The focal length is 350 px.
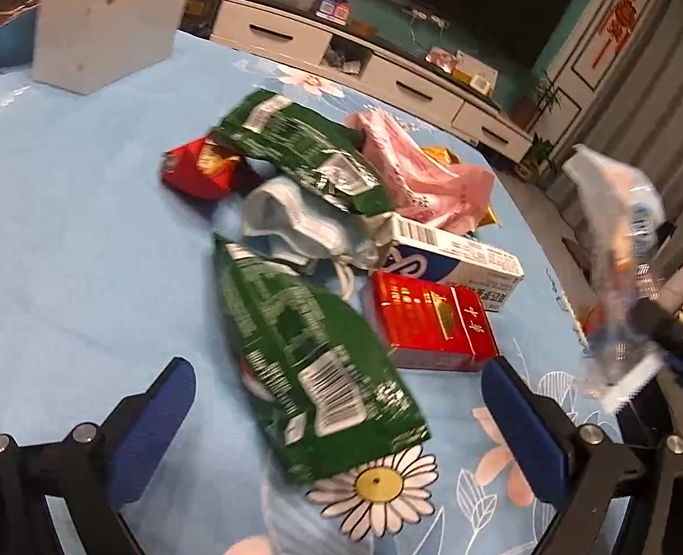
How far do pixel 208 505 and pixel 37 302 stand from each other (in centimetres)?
13.1

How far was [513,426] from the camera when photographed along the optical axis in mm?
85

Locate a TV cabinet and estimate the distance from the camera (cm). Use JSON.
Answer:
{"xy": [379, 61], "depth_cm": 166.4}

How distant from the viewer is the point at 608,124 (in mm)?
1943

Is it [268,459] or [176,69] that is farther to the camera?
[176,69]

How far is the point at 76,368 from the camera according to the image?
12.4cm

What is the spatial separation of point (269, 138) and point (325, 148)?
0.128 feet

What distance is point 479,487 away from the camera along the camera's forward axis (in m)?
0.170

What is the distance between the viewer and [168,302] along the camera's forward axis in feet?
0.557

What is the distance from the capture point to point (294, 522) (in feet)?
0.413

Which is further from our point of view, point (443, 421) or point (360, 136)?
point (360, 136)

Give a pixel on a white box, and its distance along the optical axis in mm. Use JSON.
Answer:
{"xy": [105, 32], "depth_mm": 224}

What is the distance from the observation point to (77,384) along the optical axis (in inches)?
4.71

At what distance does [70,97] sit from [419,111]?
199.2 cm

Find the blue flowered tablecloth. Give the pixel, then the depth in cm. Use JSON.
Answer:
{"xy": [36, 249], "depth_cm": 14.4}

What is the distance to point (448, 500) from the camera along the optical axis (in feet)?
0.521

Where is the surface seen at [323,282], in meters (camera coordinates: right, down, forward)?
(-0.012, 0.003, 0.224)

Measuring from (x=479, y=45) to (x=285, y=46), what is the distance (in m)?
1.282

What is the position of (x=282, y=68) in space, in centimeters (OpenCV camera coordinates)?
(-9.5, -33.9, 48.9)

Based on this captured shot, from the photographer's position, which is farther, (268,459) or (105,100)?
(105,100)

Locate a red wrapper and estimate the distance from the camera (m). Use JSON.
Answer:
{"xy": [197, 168], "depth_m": 0.196}

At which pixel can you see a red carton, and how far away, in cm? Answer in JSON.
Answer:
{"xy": [429, 322], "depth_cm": 21.4}

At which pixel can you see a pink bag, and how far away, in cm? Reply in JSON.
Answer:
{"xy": [417, 168], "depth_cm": 25.1}
